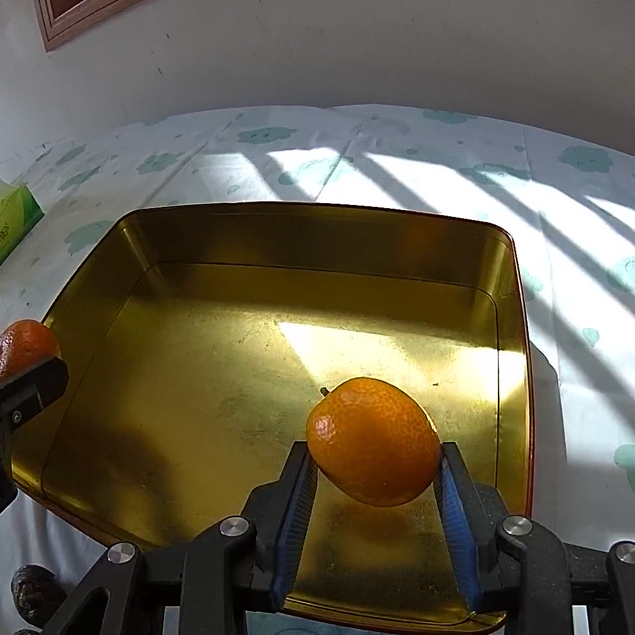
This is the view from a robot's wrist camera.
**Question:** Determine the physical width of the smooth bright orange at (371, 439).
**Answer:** 4.0 cm.

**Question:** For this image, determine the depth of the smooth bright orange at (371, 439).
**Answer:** 10.3 cm.

